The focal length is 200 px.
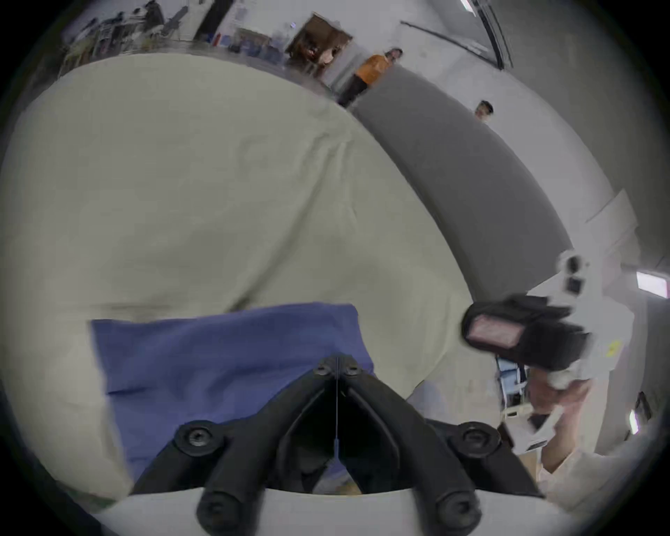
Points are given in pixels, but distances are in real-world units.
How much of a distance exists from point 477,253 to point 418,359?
0.59 m

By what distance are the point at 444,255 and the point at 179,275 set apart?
78.8 centimetres

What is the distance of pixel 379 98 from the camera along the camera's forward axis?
3.045ft

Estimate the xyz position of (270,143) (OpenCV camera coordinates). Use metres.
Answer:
(-0.145, -0.281, 0.374)

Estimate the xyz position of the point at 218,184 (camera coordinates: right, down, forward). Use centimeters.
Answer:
(-17.2, -12.3, 24.3)

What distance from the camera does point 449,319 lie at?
48.0 cm

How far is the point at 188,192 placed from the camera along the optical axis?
20.8 centimetres

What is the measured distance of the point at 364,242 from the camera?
1.302ft

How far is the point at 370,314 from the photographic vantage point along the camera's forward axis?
311 mm

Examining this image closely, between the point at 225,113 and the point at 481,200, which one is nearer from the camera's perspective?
the point at 225,113

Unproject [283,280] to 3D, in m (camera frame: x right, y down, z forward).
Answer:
(-0.065, 0.015, 0.244)

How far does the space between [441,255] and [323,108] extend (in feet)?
3.09

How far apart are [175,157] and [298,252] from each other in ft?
0.84

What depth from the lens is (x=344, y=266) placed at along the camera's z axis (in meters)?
0.33

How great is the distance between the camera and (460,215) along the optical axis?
0.71m

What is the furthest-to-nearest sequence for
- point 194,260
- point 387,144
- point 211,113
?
point 387,144 → point 211,113 → point 194,260

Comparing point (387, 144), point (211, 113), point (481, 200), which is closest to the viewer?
point (211, 113)

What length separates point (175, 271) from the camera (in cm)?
16.3

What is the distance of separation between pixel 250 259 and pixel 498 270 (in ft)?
2.75

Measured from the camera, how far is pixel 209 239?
20.4 cm

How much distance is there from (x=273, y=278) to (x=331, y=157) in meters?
0.44

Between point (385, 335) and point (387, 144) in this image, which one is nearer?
point (385, 335)
